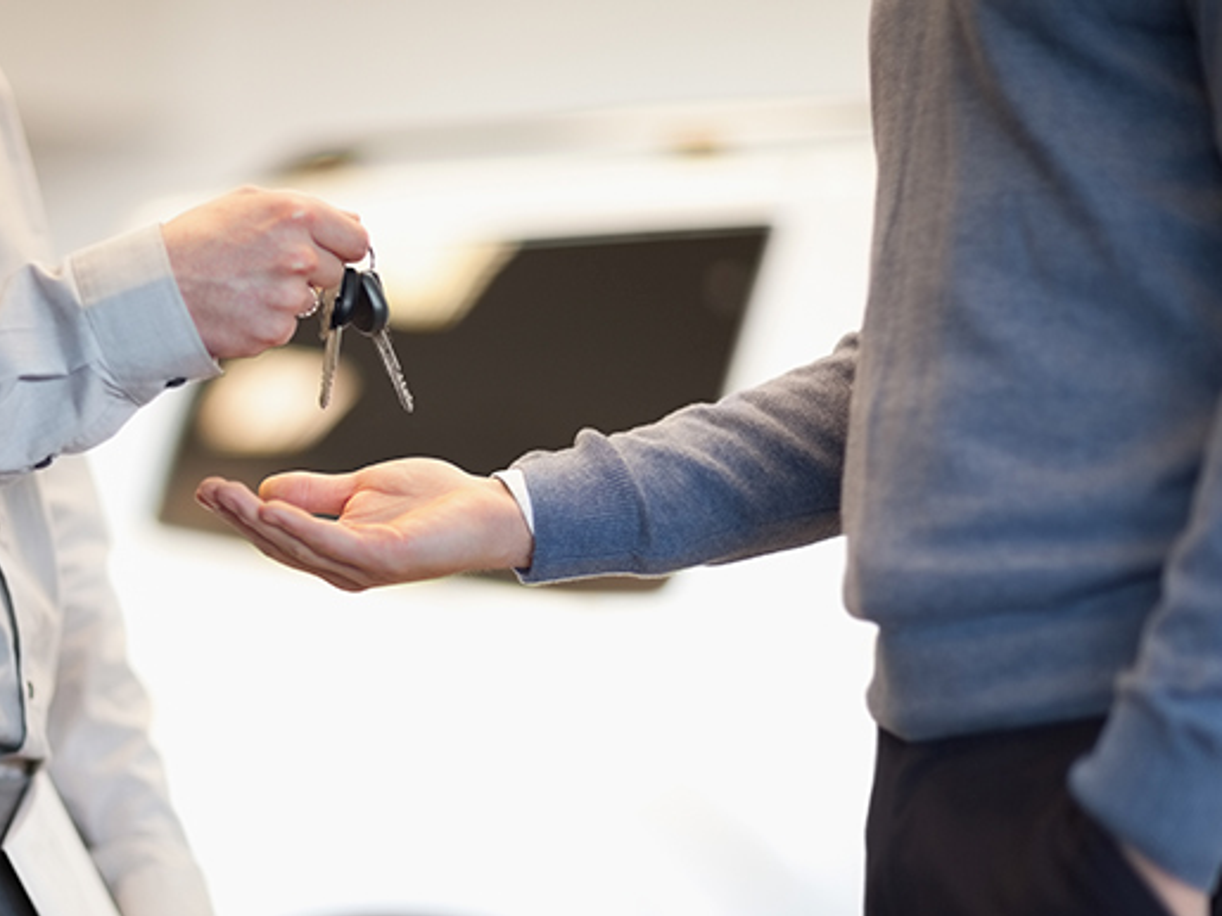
Quick question, how long is the shirt cuff seen at x=138, y=314? -> 0.09 m
please estimate depth for the shirt cuff seen at x=138, y=314 -> 1.56 m
